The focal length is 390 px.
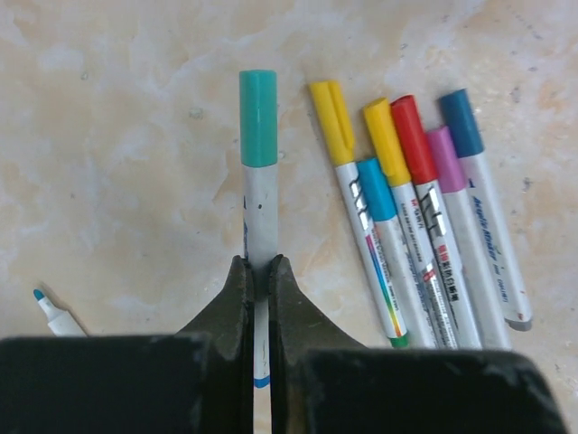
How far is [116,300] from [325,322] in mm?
168

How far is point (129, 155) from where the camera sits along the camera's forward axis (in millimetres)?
201

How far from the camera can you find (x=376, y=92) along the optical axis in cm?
19.1

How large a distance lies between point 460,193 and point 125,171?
168 millimetres

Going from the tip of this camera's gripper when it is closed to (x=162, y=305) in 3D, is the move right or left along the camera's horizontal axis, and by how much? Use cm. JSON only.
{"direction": "left", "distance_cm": 6.2}

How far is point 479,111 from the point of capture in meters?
0.191

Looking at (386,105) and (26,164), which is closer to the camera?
(386,105)

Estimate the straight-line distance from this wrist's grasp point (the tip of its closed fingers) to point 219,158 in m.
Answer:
0.076

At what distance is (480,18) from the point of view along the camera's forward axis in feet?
0.604

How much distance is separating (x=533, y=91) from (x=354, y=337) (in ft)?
0.490

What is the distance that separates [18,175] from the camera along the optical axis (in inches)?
8.08

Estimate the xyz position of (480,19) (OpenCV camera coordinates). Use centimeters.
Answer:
(8.8, -9.1, 18.4)

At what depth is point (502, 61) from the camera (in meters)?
0.187

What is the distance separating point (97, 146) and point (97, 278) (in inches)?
2.88

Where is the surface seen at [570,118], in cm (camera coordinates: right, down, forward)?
(13.2, -4.6, 19.0)

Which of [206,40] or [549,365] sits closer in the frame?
[206,40]

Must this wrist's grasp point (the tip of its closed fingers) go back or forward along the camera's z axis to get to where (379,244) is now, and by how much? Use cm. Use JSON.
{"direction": "forward", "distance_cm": 4.7}

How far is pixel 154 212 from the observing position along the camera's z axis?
8.11 inches

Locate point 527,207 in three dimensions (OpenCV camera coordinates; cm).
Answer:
(11.7, -0.5, 19.8)

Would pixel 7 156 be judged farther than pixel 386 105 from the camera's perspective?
Yes

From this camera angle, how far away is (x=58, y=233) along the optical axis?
0.210 meters

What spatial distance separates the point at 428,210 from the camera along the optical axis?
19.2 cm

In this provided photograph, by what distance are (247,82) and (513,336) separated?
18.9cm

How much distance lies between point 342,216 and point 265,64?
8.5 cm

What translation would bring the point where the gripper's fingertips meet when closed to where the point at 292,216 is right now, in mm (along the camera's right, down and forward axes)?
(11, -20, 55)
